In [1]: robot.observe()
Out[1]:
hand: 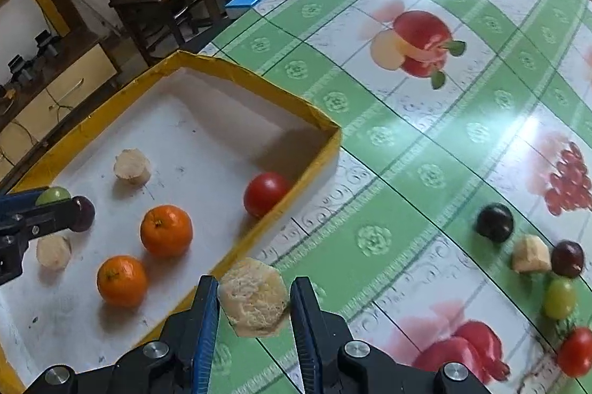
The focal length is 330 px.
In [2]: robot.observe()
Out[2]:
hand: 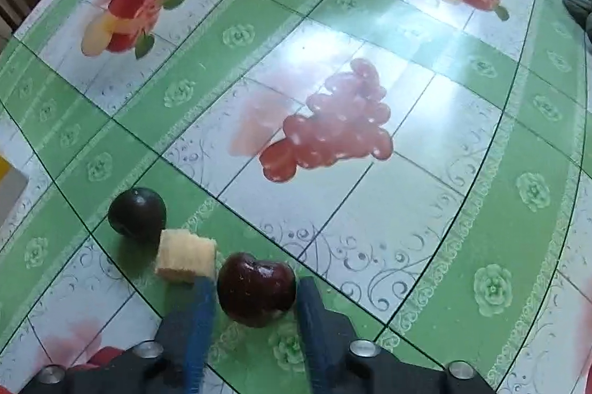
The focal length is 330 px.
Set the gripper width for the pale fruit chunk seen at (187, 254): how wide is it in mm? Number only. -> 24
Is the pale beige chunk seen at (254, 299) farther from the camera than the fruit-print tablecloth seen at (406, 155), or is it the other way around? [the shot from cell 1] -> fruit-print tablecloth
